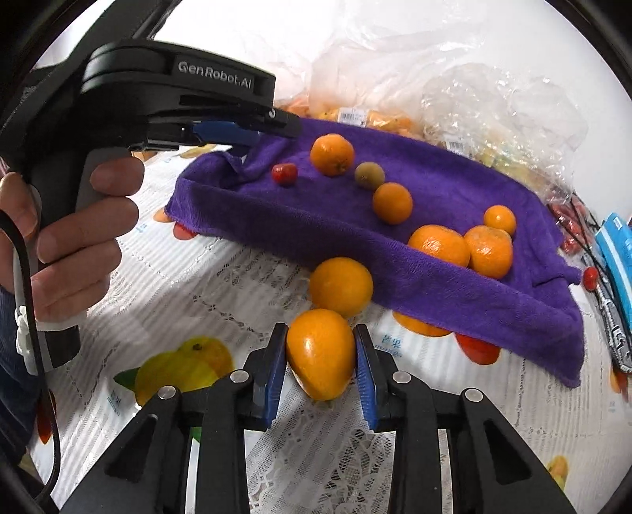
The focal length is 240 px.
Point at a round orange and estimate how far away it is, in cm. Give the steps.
Position in the image: (341, 287)
Edge pixels: (310, 275), (371, 297)
Span in the image = √((371 − 310)² + (297 − 275)²) = 65 px
Physical span ≈ 3.4 cm
Depth = focal length × physical span ÷ span in the image = 240 × 3.4 ÷ 65 = 12.6 cm
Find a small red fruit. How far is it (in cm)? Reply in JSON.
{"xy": [284, 173], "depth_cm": 20.9}
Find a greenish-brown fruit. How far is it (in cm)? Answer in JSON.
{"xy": [369, 176], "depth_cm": 20.7}
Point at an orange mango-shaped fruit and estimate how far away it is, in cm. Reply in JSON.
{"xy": [321, 354], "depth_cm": 9.5}
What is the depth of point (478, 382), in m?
0.108
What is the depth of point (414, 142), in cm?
24.9
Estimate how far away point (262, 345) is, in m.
0.126
